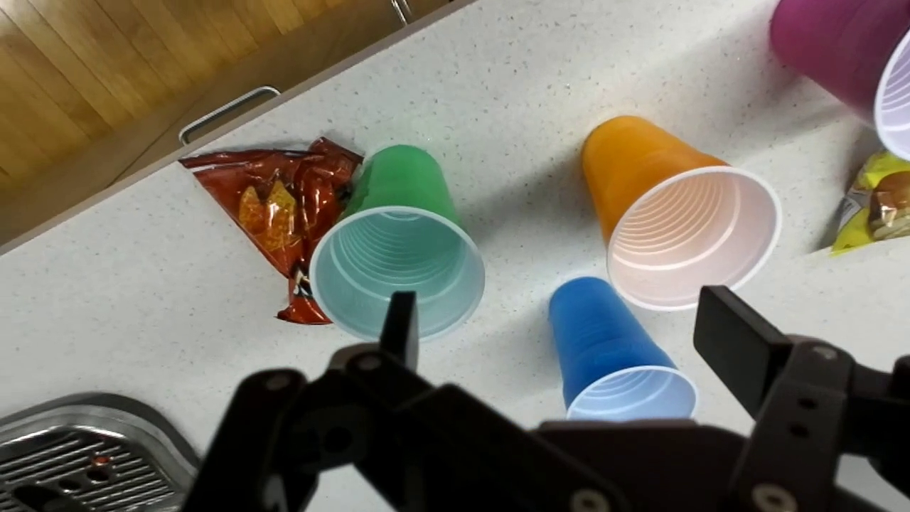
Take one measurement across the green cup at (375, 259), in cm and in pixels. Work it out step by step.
Physical size ≈ 8.2 cm
Edges: (311, 289), (459, 220)
Apparent size = √((459 - 311)² + (289 - 220)²) = 163 px
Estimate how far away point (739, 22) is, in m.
0.317
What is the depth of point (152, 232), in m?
0.378
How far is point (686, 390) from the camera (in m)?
0.339
